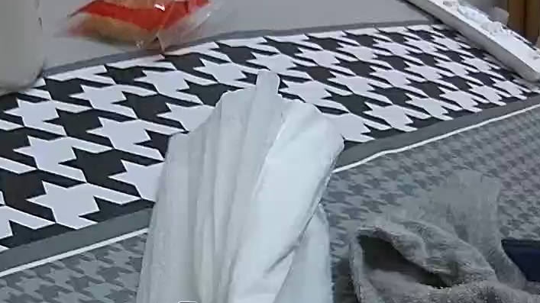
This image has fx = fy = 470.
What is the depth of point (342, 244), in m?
0.181
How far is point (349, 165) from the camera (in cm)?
21.5
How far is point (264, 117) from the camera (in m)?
0.137
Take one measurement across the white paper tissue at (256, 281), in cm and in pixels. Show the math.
True span ~ 5.9 cm
Edges: (143, 265), (331, 292)
Span in pixels = sqrt((331 - 143)**2 + (292 - 265)**2) = 190 px
